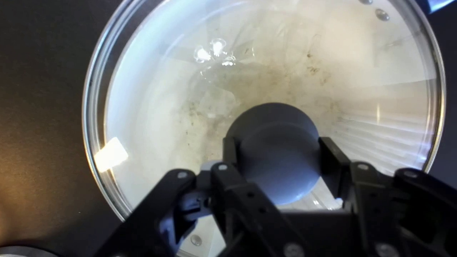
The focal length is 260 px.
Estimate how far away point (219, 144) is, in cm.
28.0
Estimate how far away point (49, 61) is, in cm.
26.0
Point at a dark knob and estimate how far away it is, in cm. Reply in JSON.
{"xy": [278, 160], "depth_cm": 15.4}
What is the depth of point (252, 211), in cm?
8.8
